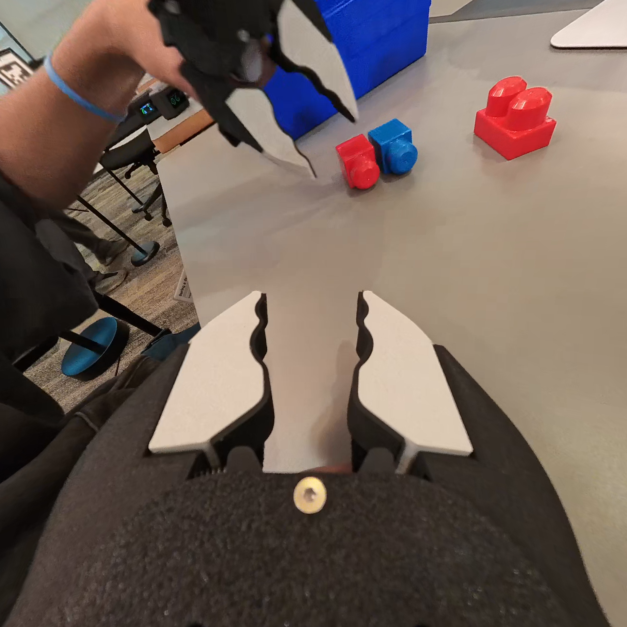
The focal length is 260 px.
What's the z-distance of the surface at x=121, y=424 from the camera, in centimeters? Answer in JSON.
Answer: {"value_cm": 6.5}
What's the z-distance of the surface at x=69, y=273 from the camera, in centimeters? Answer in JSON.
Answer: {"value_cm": 35.6}
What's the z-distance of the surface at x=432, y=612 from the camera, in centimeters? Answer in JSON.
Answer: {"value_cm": 3.7}
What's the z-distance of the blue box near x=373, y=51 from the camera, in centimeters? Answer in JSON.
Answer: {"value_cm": 37.4}
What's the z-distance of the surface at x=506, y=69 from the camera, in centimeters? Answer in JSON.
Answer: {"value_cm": 30.8}
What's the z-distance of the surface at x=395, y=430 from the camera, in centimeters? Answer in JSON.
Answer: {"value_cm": 6.5}
